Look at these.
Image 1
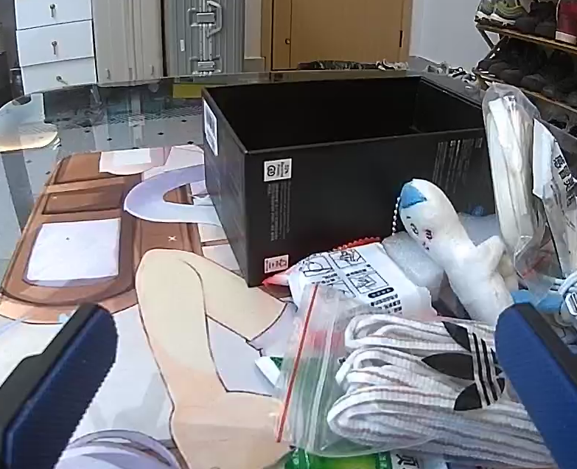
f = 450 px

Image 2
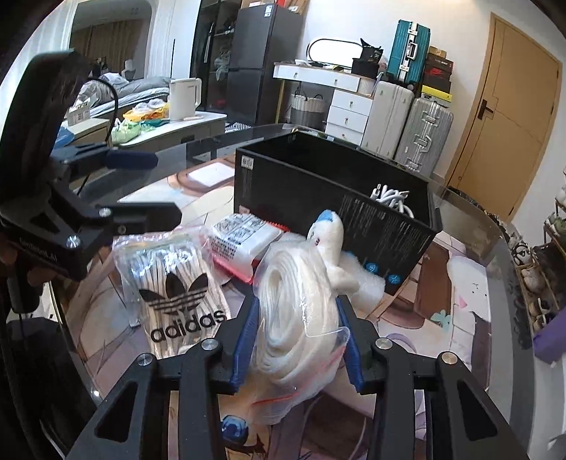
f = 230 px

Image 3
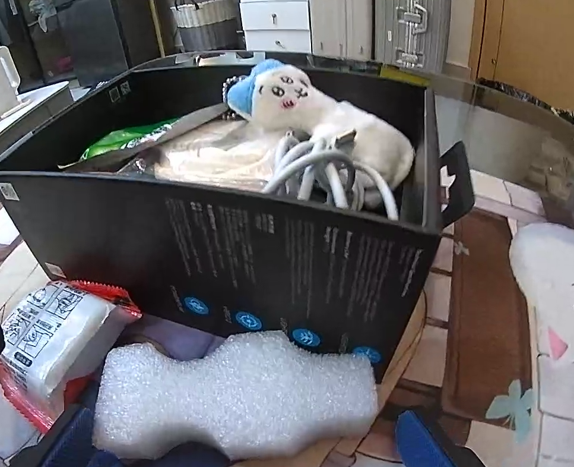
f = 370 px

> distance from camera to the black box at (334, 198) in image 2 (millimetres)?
165
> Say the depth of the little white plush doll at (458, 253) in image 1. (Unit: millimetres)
197
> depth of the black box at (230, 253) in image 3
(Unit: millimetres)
104
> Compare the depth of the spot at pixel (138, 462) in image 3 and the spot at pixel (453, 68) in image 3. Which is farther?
spot at pixel (453, 68) in image 3
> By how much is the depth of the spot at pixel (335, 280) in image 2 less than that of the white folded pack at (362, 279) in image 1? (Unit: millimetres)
87
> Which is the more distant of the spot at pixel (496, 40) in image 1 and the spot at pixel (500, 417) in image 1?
spot at pixel (496, 40) in image 1
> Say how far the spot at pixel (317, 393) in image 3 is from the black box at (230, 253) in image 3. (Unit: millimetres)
49
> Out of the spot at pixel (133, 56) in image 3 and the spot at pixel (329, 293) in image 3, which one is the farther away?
spot at pixel (133, 56) in image 3
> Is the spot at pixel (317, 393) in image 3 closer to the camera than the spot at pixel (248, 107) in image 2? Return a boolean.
True
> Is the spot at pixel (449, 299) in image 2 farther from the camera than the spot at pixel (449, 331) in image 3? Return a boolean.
True
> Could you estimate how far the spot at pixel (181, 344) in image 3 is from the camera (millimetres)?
139
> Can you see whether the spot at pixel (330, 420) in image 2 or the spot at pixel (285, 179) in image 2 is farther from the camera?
spot at pixel (285, 179) in image 2
